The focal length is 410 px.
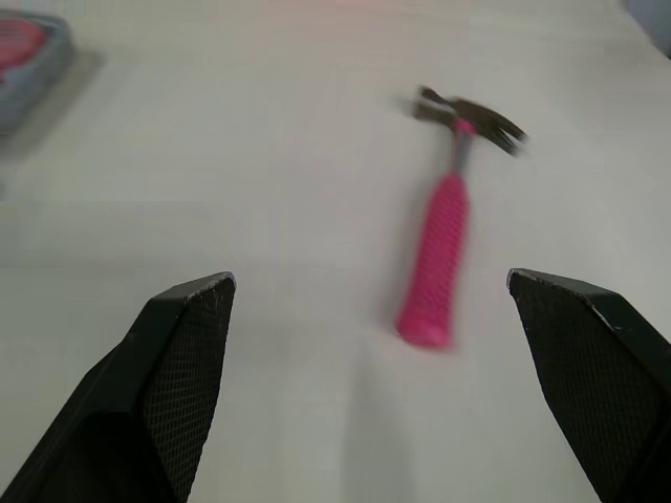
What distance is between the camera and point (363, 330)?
0.173m

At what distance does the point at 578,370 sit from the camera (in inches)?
2.90

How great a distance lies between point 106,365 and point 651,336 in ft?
0.275

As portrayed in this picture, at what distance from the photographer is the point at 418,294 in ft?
0.573

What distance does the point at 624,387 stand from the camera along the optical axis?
6.2 cm

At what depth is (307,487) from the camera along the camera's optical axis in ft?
0.440

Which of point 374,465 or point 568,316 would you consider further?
point 374,465

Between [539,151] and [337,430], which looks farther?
[539,151]

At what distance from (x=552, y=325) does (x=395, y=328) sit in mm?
96

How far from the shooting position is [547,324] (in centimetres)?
8.5

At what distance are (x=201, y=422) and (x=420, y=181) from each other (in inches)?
7.14

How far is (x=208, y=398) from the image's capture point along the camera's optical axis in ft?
0.263

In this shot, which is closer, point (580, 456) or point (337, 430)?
point (580, 456)

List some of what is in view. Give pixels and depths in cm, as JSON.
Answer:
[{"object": "hammer handle", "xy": [442, 236], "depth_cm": 19.4}]

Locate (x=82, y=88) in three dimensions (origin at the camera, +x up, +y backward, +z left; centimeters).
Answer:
(9.7, -24.2, 15.2)

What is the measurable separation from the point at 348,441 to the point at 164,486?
97mm

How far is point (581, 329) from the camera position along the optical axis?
7.3 centimetres

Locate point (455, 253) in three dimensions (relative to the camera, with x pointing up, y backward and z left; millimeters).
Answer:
(-1, -191, -55)
